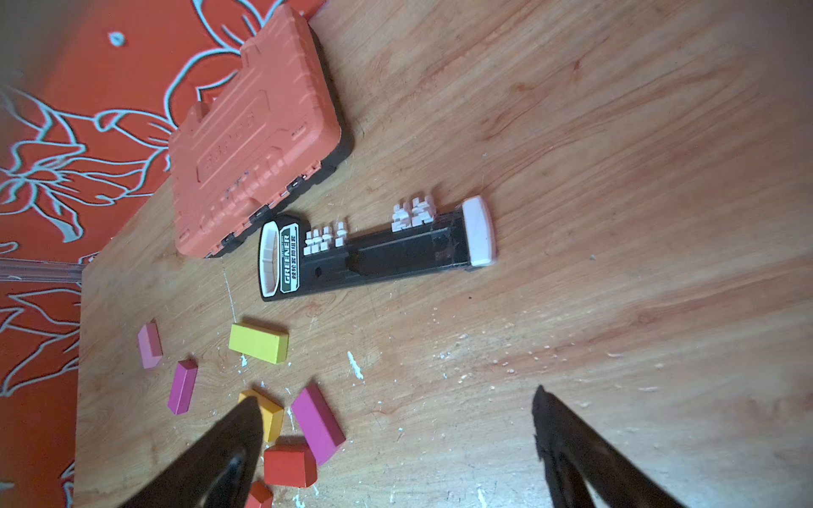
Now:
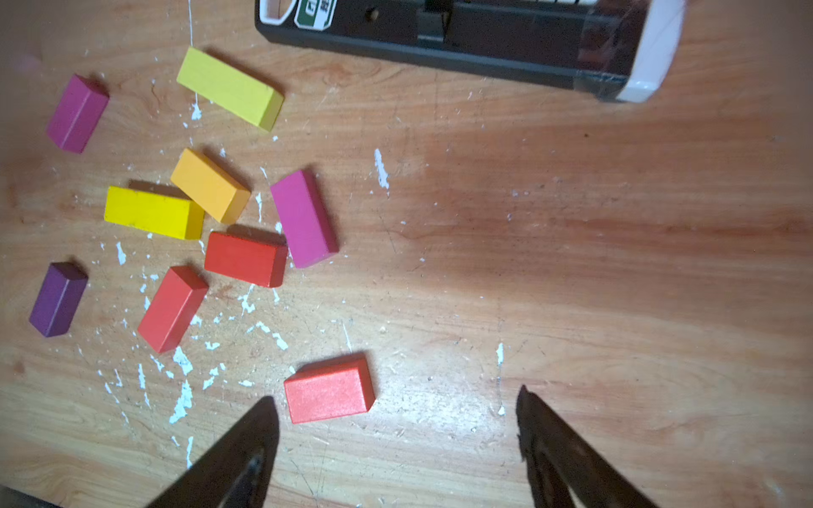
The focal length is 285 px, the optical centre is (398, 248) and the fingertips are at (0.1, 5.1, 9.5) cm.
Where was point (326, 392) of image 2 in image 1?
out of view
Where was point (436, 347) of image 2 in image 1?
[434, 505]
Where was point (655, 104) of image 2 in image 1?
[503, 261]
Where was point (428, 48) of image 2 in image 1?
[354, 281]
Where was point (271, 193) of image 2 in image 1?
[294, 406]
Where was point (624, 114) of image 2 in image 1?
[487, 274]
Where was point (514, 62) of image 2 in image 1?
[403, 273]
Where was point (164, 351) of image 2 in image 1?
out of view
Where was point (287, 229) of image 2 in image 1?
[307, 435]
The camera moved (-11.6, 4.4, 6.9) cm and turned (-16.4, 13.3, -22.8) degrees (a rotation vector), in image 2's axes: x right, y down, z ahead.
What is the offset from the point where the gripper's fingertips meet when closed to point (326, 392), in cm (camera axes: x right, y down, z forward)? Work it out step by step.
Match in image 1: out of view, so can't triangulate
Depth by eye ~ 19.4 cm
Right of the camera ~ -4.9 cm
Down from the camera ~ 9.1 cm
Offset = (right, down, depth) - fingertips = (-4.9, 9.1, 19.4) - (0.1, 5.1, 9.5) = (-5.0, 4.0, 9.9) cm
Between the fingers? no
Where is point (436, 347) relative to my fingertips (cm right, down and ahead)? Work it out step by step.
Match in image 1: (434, 505)
Lens distortion: small
Corrected for the turn = (434, 505) rotated by (16.4, -13.3, 22.8) degrees = (295, 375)
Disparity in x = 295 - 436 = -141 px
Pixels from centre = 295 - 398 = -103 px
Depth = (focal length * move right - pixels from centre * move ahead) / disparity = (285 * (-11.6) - (-103) * 6.9) / (-141) = (-3306 - (-710.7)) / (-141) = -2595.3 / (-141) = 18.4 cm
Right of the camera ~ 2.4 cm
Down from the camera ~ 6.0 cm
Offset = (right, down, depth) - fingertips = (2.4, 6.0, 18.4) - (0.1, 5.1, 9.5) = (2.3, 0.9, 8.9) cm
Between the fingers? no
